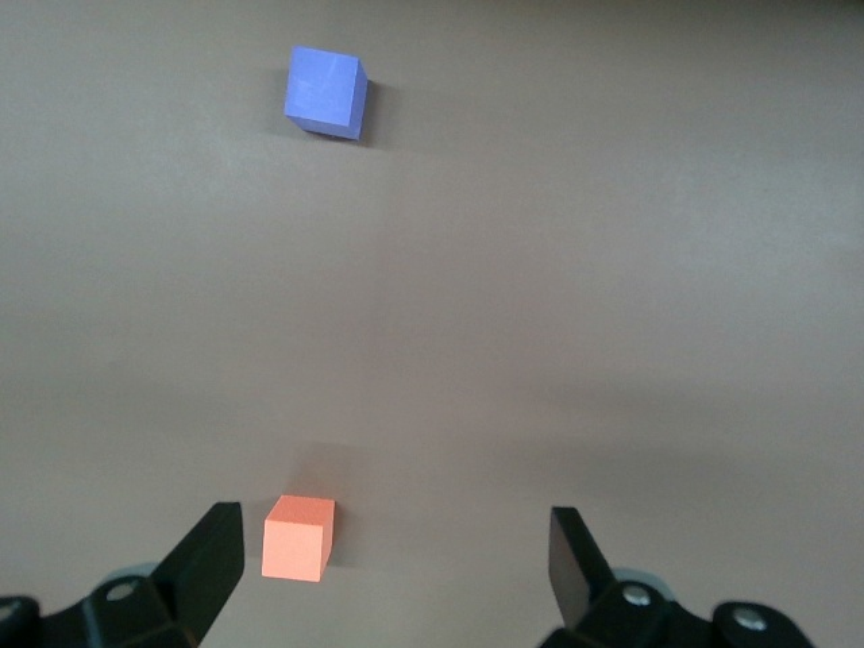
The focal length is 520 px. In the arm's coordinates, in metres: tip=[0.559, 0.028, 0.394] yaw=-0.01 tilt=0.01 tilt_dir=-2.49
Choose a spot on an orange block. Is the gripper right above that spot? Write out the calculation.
Orange block: pixel (299, 539)
Going straight down, the gripper lands at: (426, 335)
Offset right in the picture ≈ -0.130 m
Offset up in the picture ≈ -0.201 m
Picture right, in the arm's axes = (cos(yaw), sin(yaw)) = (cos(-0.01), sin(-0.01)) = (1.000, -0.010)
Picture up, in the arm's axes = (-sin(yaw), cos(yaw)) = (0.010, 1.000)
Move = offset right * picture right + offset up * picture up = -0.130 * (1.000, -0.010) + (-0.201) * (0.010, 1.000) = (-0.132, -0.200) m
New position = tip + move = (0.559, 0.028) + (-0.132, -0.200) = (0.427, -0.172) m
Length of the move = sqrt((-0.132)^2 + (-0.200)^2) = 0.240 m
Lined up (within 0.02 m)? 0.240 >= 0.02, so no
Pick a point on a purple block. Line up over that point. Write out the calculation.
Purple block: pixel (324, 91)
Going straight down, the gripper lands at: (426, 335)
Offset right in the picture ≈ -0.085 m
Offset up in the picture ≈ 0.229 m
Picture right, in the arm's axes = (cos(yaw), sin(yaw)) = (cos(-0.01), sin(-0.01)) = (1.000, -0.010)
Picture up, in the arm's axes = (-sin(yaw), cos(yaw)) = (0.010, 1.000)
Move = offset right * picture right + offset up * picture up = -0.085 * (1.000, -0.010) + 0.229 * (0.010, 1.000) = (-0.083, 0.230) m
New position = tip + move = (0.559, 0.028) + (-0.083, 0.230) = (0.476, 0.258) m
Length of the move = sqrt((-0.083)^2 + 0.230^2) = 0.245 m
Already lined up (within 0.02 m)? 0.245 >= 0.02, so no
